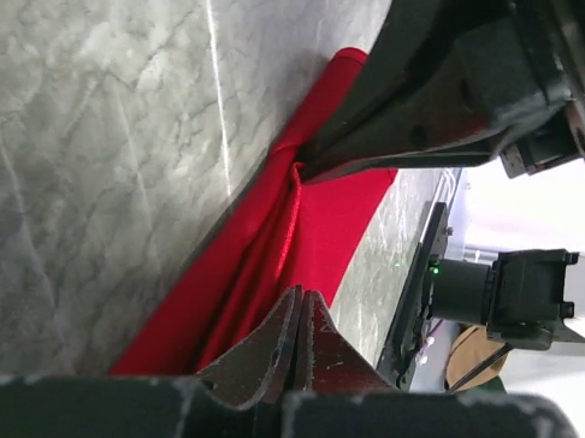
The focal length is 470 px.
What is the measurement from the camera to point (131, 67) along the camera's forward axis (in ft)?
0.417

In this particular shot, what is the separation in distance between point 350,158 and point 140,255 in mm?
80

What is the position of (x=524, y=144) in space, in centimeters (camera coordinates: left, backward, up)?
(-7.1, -14.0, 2.3)

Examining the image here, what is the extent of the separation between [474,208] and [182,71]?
700 millimetres

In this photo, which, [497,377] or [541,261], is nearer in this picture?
[541,261]

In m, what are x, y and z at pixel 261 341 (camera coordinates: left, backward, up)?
(0.006, -0.098, -0.026)

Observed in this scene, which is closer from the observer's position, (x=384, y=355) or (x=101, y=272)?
(x=101, y=272)

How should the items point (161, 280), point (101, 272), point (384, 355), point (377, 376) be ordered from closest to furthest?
point (377, 376)
point (101, 272)
point (161, 280)
point (384, 355)

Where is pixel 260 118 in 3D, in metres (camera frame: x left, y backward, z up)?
(0.012, -0.184, 0.038)

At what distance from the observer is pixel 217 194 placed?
16.4 centimetres

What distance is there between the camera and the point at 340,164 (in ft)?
0.583

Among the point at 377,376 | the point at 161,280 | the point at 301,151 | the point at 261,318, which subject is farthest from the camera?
the point at 301,151

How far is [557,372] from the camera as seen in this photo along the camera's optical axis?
108.5 cm

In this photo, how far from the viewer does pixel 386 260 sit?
1.208 ft

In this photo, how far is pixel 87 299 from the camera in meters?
0.121

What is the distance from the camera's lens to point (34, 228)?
107 mm

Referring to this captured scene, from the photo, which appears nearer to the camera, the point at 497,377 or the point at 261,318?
the point at 261,318

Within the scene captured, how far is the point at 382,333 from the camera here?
377 mm

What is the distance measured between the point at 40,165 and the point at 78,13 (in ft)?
0.118

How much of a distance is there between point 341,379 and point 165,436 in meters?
0.049

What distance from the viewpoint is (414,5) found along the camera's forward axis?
115 mm

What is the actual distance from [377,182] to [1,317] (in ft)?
0.618

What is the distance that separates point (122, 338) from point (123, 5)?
88 millimetres
